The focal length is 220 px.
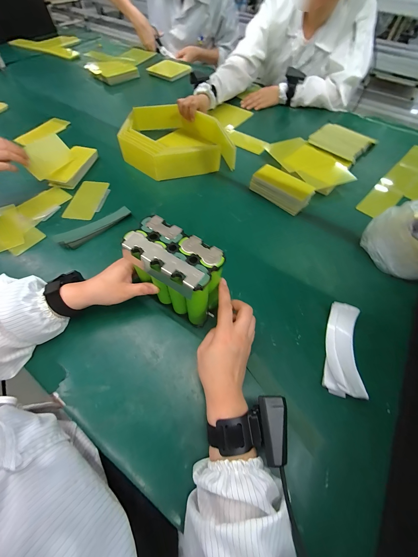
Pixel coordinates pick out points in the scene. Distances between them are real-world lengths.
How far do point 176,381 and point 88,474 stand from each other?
14.3 centimetres

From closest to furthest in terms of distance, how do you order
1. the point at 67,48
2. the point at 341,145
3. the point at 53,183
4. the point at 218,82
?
the point at 53,183 < the point at 341,145 < the point at 218,82 < the point at 67,48

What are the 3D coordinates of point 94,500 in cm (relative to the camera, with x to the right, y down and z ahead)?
(-11.1, 21.6, 21.7)

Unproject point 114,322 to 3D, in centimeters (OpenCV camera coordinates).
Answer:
(-16.7, 7.8, 39.5)

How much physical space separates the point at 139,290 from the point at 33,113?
88.7cm

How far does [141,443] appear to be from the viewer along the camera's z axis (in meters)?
0.30

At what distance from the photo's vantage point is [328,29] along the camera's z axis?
77.7 cm

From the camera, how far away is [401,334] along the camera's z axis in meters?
0.41

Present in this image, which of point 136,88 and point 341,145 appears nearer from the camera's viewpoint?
point 341,145

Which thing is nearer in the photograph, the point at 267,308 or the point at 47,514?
the point at 47,514

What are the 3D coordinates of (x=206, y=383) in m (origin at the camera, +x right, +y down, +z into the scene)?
(-0.003, 0.134, 0.285)

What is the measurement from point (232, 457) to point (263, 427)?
49 millimetres

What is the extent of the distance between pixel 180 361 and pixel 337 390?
242 millimetres

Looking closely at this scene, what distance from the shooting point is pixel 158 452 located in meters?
0.30

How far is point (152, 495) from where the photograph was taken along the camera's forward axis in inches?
10.90

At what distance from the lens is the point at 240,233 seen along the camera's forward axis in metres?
0.55

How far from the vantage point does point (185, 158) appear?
22.83 inches

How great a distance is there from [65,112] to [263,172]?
0.75 m

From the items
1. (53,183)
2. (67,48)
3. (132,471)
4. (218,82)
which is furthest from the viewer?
(67,48)

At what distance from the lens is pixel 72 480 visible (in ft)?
0.72

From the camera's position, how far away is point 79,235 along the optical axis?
0.48 m

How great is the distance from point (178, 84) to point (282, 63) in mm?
438

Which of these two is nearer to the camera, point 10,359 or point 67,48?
point 10,359
